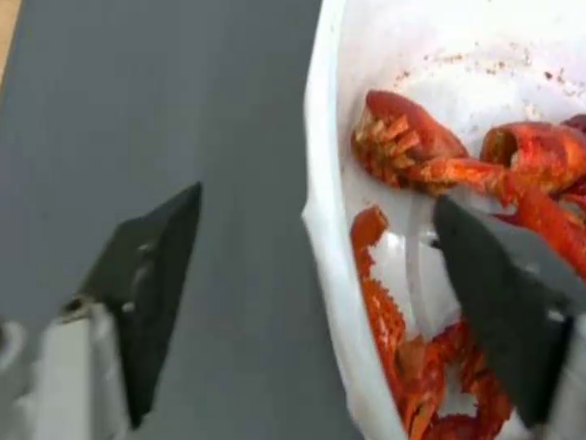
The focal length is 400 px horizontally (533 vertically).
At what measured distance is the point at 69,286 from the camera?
6.58 inches

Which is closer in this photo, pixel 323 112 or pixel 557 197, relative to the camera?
pixel 323 112

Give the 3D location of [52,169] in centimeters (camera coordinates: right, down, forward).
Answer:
(-11.1, -1.8, 18.0)

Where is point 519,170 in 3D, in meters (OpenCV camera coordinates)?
(0.098, -0.016, 0.174)

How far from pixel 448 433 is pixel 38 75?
21.9 centimetres

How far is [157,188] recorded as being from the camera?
18.5cm

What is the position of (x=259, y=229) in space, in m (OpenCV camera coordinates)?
(-0.015, 0.003, 0.186)

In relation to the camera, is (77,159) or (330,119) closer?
(330,119)

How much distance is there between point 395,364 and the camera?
150 mm

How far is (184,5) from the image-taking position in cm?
21.6

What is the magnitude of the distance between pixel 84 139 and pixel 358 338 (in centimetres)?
15.7

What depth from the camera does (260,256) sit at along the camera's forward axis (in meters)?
0.18

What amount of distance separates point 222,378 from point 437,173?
112 millimetres

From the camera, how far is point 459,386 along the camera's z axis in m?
0.16

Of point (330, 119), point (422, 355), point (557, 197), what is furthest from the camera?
point (557, 197)

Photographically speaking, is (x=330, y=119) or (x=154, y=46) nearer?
(x=330, y=119)

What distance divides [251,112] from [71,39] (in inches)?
3.85

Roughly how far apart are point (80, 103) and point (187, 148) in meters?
0.06

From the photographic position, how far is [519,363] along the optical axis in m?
0.10

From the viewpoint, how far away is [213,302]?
0.568ft

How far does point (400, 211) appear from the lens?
0.18 m

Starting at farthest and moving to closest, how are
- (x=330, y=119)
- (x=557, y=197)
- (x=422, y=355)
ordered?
(x=557, y=197) > (x=422, y=355) > (x=330, y=119)

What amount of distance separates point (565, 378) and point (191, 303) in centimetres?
13.3
